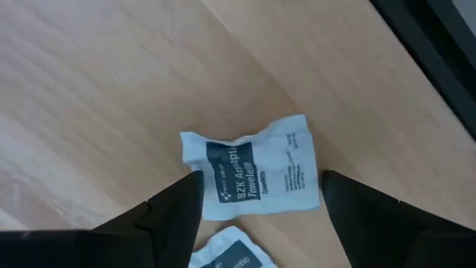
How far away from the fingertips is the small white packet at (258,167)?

1.3 cm.

